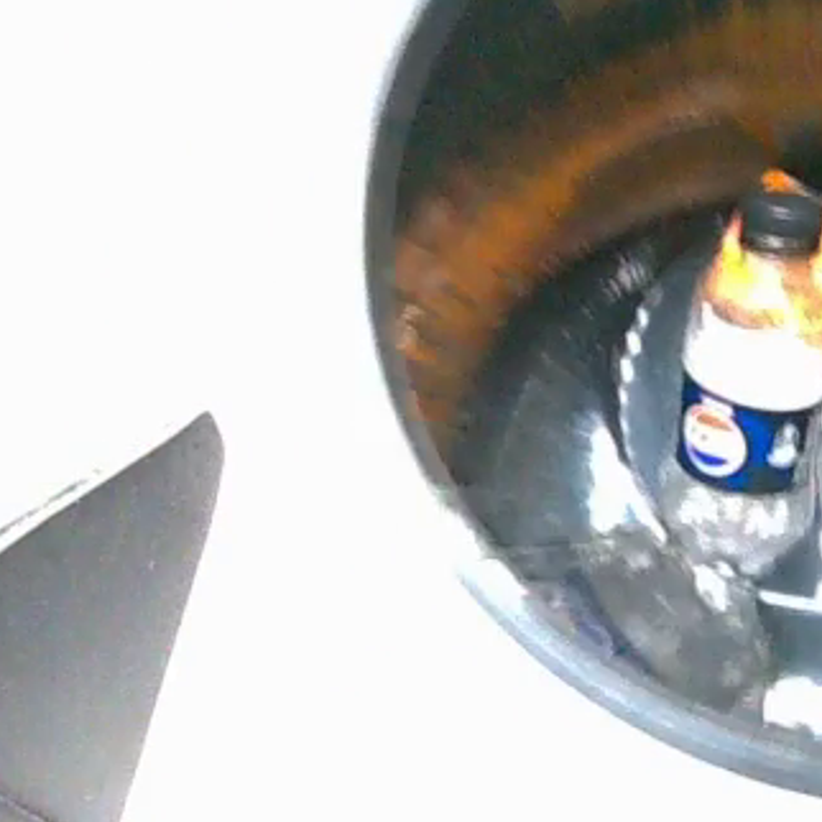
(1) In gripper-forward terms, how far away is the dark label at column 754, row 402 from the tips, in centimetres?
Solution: About 12.9 cm, forward only.
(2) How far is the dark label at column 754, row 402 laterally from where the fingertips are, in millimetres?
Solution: 76 mm to the right, more or less.
